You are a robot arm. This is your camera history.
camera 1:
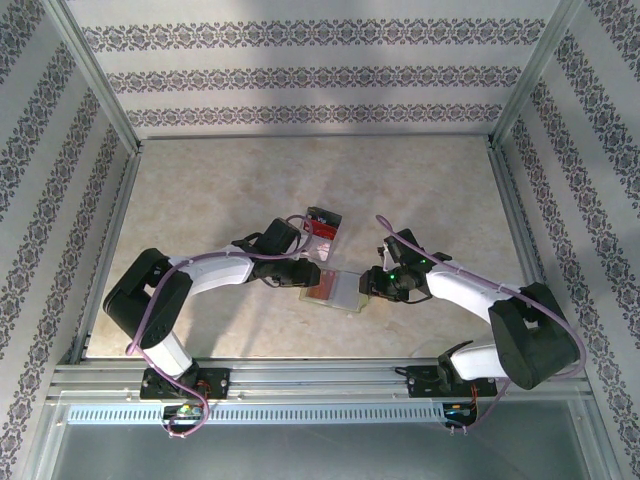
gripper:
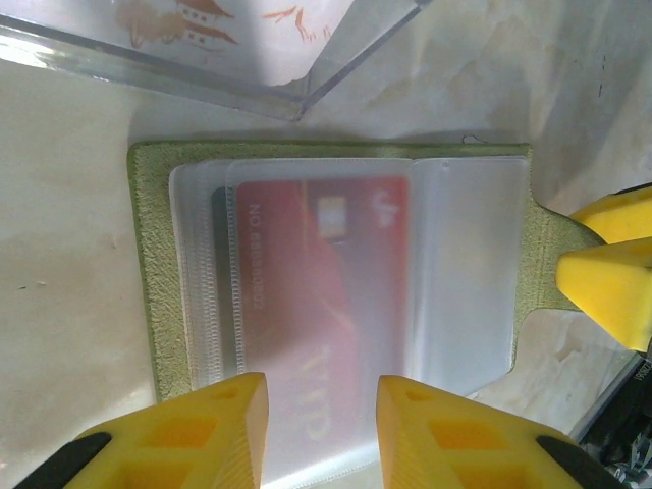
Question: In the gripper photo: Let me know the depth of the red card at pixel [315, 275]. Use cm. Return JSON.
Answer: {"estimate_cm": 11}

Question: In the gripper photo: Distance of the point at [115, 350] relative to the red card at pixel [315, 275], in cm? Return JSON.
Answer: {"estimate_cm": 5}

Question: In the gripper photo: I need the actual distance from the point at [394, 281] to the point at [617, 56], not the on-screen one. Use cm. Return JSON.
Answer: {"estimate_cm": 20}

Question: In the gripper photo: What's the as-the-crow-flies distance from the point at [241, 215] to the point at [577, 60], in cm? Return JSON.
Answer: {"estimate_cm": 19}

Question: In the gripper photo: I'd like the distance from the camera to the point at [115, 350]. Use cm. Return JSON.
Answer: {"estimate_cm": 10}

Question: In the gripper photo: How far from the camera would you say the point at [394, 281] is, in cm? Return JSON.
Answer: {"estimate_cm": 12}

